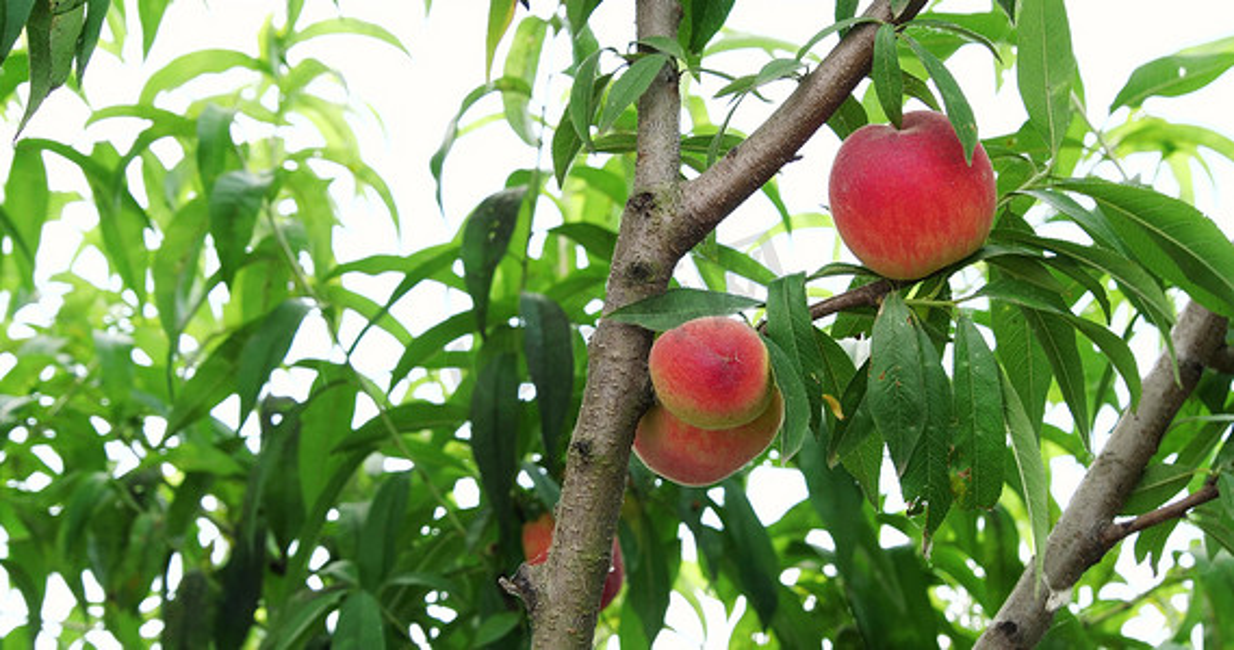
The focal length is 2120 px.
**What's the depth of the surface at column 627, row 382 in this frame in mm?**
975 mm

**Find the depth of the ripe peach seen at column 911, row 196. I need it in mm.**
944 mm

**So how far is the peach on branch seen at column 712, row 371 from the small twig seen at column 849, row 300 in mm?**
87 mm

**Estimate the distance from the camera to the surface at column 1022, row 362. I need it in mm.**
1067 mm

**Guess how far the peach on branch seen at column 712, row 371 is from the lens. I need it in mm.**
927 mm

